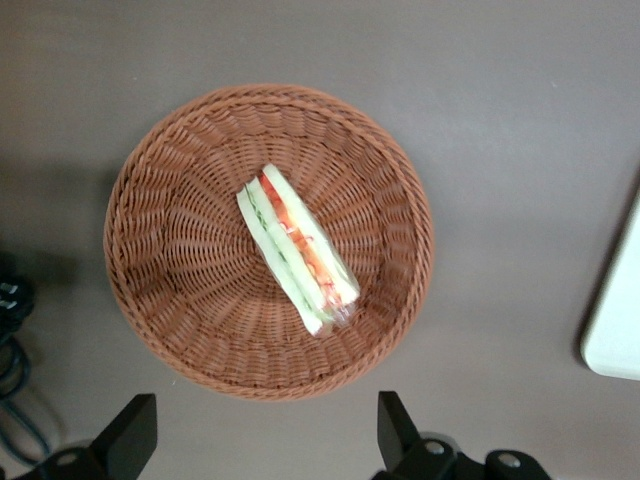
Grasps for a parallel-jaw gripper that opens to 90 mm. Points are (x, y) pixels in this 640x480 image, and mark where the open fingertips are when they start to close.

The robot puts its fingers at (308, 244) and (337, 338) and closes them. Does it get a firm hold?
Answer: No

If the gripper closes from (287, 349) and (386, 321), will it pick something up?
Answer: No

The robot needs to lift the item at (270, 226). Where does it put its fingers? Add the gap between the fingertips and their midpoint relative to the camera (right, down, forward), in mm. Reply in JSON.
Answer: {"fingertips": [[272, 313], [361, 247]], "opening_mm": 89, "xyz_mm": [-5, 28, 308]}

